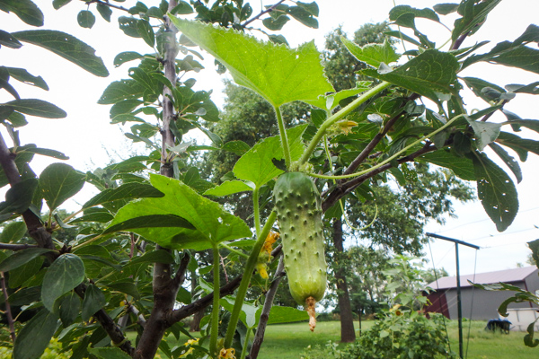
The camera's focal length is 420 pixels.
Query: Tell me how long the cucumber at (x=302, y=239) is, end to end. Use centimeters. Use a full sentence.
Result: The physical length of the cucumber at (x=302, y=239) comes to roughly 11.6 centimeters.
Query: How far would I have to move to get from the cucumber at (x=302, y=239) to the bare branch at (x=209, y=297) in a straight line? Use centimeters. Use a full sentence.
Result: Measured point to point, the cucumber at (x=302, y=239) and the bare branch at (x=209, y=297) are 14.3 centimeters apart.
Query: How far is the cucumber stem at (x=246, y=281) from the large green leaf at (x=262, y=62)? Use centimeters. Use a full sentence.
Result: A string stretched from the cucumber stem at (x=246, y=281) to the large green leaf at (x=262, y=62) would measure 17.0 centimeters.
